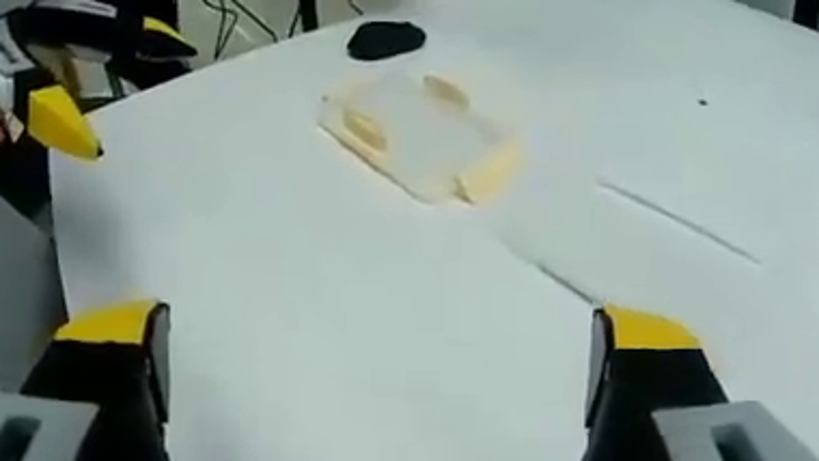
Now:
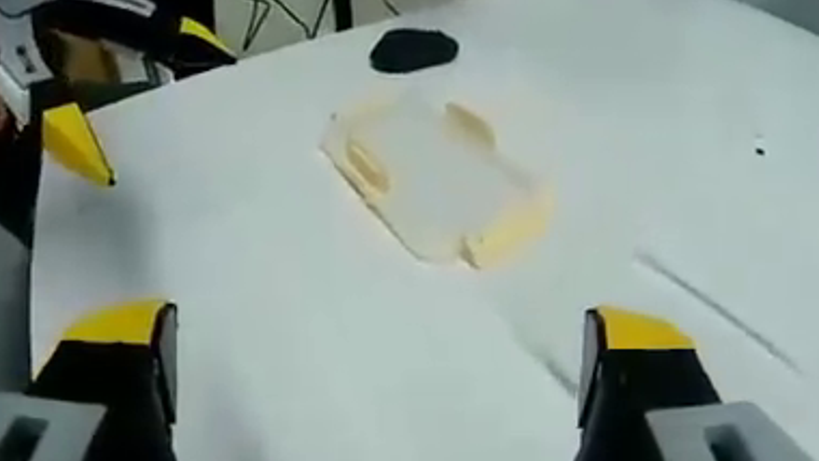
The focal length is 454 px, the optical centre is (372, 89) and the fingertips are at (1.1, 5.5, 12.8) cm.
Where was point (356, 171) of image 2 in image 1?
[356, 137]
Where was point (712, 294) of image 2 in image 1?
[672, 208]
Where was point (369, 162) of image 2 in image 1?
[369, 127]
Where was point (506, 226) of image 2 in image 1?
[487, 169]
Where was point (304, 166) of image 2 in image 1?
[302, 140]
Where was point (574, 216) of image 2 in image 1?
[546, 159]
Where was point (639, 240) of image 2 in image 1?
[604, 174]
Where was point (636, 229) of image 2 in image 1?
[602, 164]
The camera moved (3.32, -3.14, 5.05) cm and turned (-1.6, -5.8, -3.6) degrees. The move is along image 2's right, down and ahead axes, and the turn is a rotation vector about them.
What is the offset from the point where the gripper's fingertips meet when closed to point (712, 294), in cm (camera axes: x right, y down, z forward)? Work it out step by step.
Same point in image 1: (672, 208)
Lens distortion: too large to triangulate
Estimated depth ~ 20.5 cm
Right of the camera ~ 21.5 cm
Down from the camera ~ 13.0 cm
From the fingertips = (right, down, depth) - fingertips = (21.5, 13.0, 20.5) - (1.1, 5.5, 12.8) = (20.4, 7.5, 7.7) cm
Would closing now pinch that exact spot? no
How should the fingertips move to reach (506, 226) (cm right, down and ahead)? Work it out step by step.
Same point in image 1: (487, 169)
Lens distortion: too large to triangulate
Estimated depth ~ 28.5 cm
Right of the camera ~ 9.0 cm
Down from the camera ~ 9.2 cm
From the fingertips = (right, down, depth) - fingertips = (9.0, 9.2, 28.5) - (1.1, 5.5, 12.8) = (7.9, 3.7, 15.7) cm
Would closing now pinch that exact spot? no
